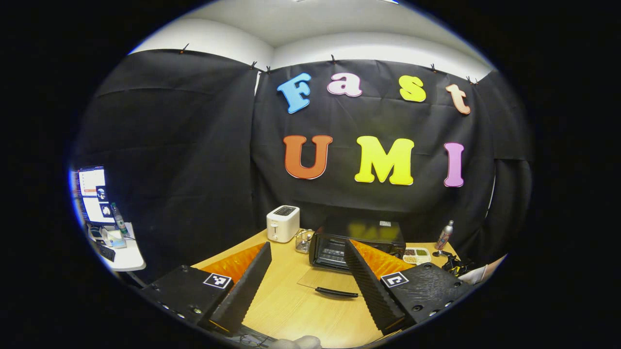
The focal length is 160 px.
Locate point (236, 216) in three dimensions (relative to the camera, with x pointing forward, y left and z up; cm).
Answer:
(89.4, 46.6, -27.7)

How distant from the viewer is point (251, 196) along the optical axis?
3.189ft

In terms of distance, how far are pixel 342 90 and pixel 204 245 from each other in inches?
53.93

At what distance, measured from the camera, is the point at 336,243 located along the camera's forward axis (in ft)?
1.984

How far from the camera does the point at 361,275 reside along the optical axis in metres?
0.089

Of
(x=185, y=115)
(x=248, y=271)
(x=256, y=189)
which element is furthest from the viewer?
(x=256, y=189)

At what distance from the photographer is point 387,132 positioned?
2.417 feet

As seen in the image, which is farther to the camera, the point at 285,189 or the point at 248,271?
the point at 285,189

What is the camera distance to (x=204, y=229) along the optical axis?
0.719m

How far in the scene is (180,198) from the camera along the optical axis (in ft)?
1.982

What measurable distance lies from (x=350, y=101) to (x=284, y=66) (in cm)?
64.5

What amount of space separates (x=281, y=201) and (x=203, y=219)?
0.507 metres

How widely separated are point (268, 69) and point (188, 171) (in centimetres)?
107.1

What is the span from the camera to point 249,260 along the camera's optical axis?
0.101 meters

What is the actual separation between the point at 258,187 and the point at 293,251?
55.8 cm

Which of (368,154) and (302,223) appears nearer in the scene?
(368,154)

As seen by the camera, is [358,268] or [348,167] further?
[348,167]

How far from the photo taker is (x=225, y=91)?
2.345 ft

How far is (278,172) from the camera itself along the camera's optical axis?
932 millimetres

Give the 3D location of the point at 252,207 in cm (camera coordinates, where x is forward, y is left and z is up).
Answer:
(98.2, 38.5, -22.0)

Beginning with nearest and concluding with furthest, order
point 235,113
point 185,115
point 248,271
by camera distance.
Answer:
point 248,271 < point 185,115 < point 235,113

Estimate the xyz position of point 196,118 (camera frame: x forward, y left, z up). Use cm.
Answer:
(62.4, 61.4, 37.0)

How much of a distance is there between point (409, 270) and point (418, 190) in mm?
790
